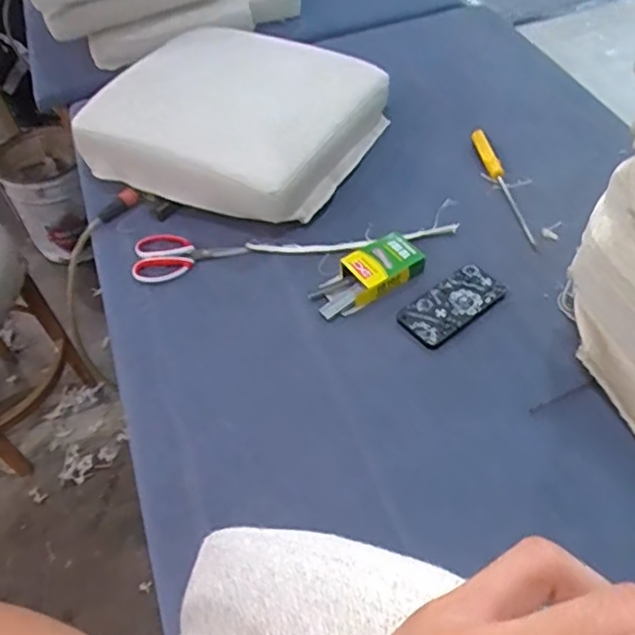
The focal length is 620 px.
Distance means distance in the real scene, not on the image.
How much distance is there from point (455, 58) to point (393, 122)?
1.070 feet

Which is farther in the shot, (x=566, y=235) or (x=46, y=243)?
(x=46, y=243)

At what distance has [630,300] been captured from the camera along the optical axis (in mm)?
757

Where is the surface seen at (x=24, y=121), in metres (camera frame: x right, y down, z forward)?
(-0.997, -0.669, 2.124)

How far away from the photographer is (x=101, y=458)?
5.498ft

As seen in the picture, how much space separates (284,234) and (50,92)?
0.64 metres

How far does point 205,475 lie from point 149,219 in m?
0.48

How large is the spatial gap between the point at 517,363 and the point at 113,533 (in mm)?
1127

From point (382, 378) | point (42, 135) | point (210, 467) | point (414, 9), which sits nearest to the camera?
point (210, 467)

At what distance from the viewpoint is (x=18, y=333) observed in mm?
1864

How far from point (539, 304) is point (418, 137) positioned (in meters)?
0.45

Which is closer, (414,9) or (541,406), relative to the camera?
(541,406)

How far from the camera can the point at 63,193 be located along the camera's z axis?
1725mm

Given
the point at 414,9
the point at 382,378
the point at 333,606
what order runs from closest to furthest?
the point at 333,606, the point at 382,378, the point at 414,9

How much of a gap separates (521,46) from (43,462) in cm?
160.3

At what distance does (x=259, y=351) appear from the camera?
0.89m

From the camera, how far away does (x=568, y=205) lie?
104.6 cm

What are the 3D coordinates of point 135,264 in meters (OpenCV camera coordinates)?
(-0.289, -0.085, 0.987)

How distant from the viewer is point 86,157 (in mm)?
1071

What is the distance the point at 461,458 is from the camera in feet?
2.53

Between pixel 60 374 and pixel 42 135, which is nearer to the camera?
pixel 60 374

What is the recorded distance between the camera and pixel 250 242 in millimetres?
1025

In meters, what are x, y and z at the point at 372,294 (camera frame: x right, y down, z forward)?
(0.083, -0.035, 0.941)
